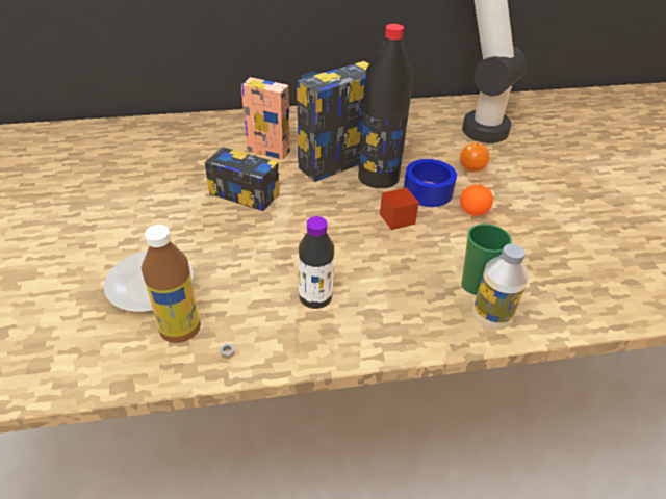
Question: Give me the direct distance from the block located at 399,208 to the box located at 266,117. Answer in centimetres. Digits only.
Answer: 35.8

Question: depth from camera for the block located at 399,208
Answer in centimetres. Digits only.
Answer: 98.0

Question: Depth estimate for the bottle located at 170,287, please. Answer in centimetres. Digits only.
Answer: 71.9

